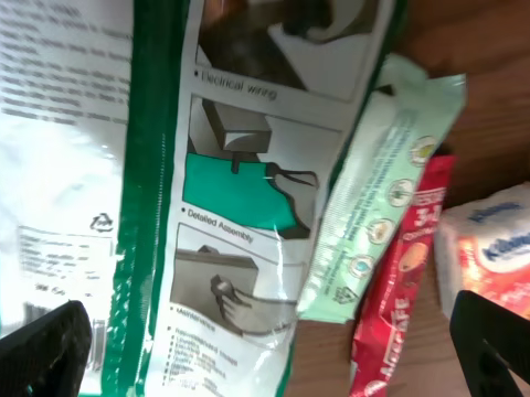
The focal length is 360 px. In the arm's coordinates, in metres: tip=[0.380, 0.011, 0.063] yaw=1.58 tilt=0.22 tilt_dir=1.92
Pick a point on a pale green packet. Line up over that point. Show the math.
Pale green packet: at (410, 117)
Spot straight below the gripper: (242, 262)
Gap right in the picture ≈ 0.067 m
Gap up in the picture ≈ 0.046 m
Picture right, in the arm's axes = (cos(yaw), sin(yaw)) = (cos(1.58), sin(1.58)) = (-0.009, 1.000)
Picture up, in the arm's axes = (-sin(yaw), cos(yaw)) = (-1.000, -0.009)
Move = gap right × picture right + gap up × picture up = 0.067 × (-0.009, 1.000) + 0.046 × (-1.000, -0.009) = (-0.047, 0.067) m
New position = tip + move = (0.380, 0.011) + (-0.047, 0.067) = (0.333, 0.078) m
Length of the move = √((-0.047)² + 0.067²) = 0.082 m
Lined up before the move (within 0.02 m)? 0.082 ≥ 0.02, so no
